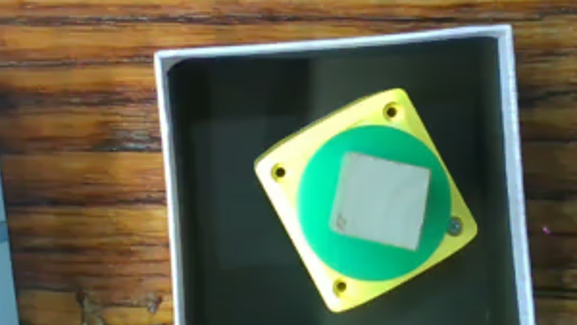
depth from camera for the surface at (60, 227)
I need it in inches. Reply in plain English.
From the viewpoint of this photo, the surface at (60, 227) is 16.6 inches away.

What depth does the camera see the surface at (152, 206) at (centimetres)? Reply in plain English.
The surface at (152, 206) is at a depth of 42.2 centimetres.

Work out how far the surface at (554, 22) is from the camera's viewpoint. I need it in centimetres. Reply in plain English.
From the lens, the surface at (554, 22) is about 41.5 centimetres away.

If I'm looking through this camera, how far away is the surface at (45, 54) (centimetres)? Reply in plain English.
The surface at (45, 54) has a depth from the camera of 41.9 centimetres.

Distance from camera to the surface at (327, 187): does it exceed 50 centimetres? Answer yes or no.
no

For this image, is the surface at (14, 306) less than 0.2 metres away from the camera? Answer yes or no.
no

